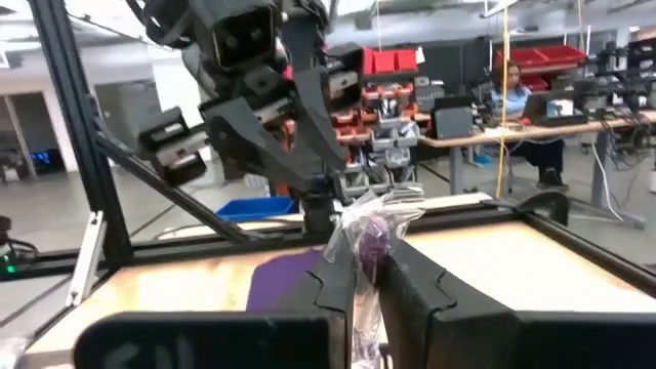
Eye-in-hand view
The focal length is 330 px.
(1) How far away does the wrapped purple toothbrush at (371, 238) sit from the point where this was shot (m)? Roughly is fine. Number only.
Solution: 0.1
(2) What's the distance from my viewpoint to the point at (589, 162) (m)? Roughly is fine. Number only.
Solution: 3.5
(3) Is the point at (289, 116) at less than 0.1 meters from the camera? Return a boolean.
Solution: False
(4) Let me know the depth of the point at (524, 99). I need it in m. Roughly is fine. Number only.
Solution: 2.7
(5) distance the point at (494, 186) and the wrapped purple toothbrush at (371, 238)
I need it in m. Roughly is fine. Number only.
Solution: 3.6
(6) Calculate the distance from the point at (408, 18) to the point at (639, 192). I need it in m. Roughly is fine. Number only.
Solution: 3.4
